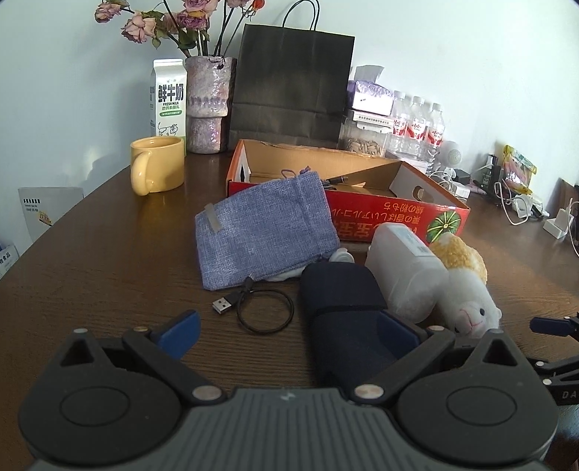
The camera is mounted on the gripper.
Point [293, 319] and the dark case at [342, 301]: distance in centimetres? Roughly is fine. 4 cm
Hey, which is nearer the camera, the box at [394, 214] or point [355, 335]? Point [355, 335] is nearer the lens.
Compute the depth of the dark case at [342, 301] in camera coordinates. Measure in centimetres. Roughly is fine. I'd say 21 cm.
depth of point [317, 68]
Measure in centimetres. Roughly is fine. It's 54 cm away.
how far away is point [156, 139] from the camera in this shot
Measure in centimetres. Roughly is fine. Estimated at 44 cm.
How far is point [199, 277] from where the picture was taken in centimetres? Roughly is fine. 26 cm, roughly.
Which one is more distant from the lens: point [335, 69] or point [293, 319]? That would be point [335, 69].
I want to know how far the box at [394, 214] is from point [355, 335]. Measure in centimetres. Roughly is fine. I get 19 cm.
